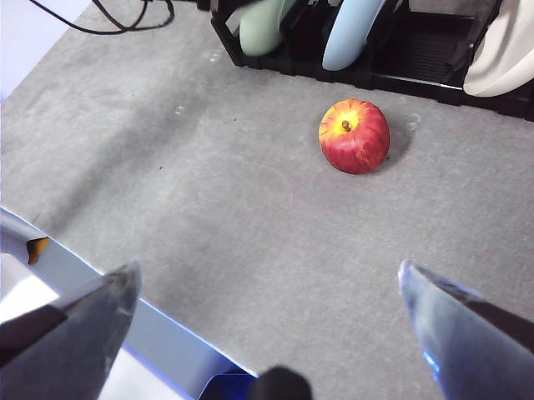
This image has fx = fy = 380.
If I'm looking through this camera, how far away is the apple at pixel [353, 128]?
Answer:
It's about 36 centimetres away.
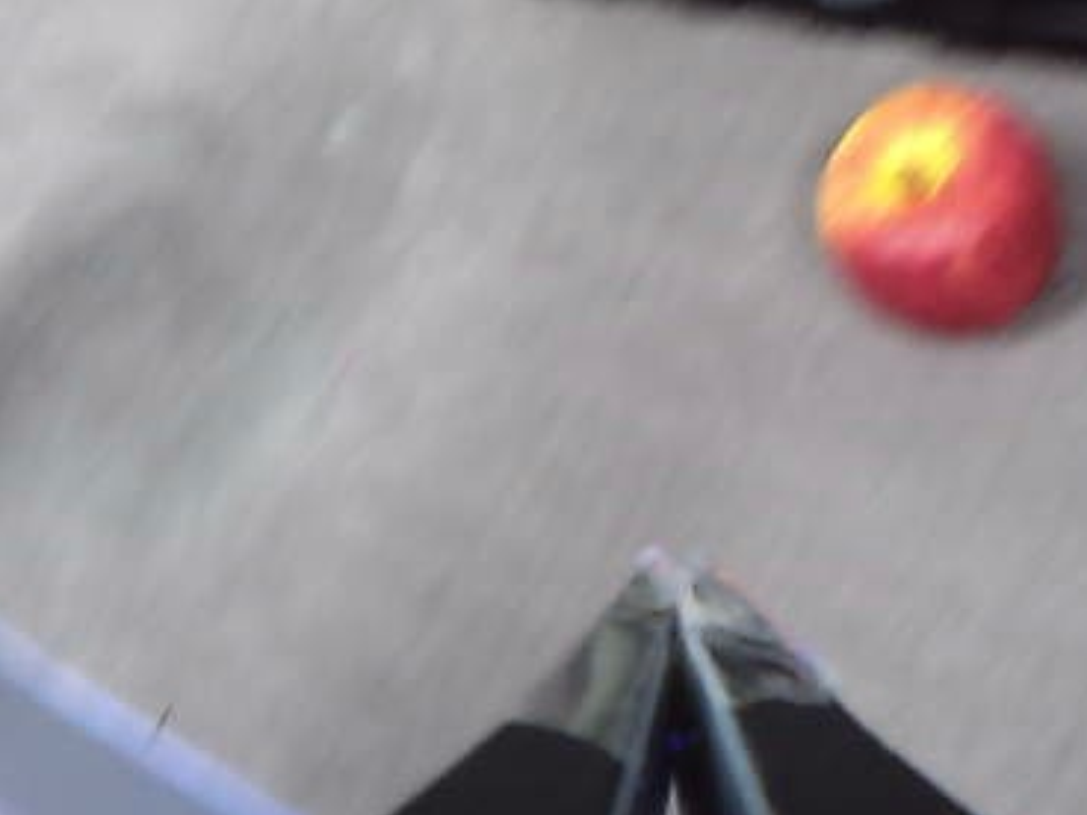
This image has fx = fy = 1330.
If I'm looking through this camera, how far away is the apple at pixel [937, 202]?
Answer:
It's about 38 centimetres away.
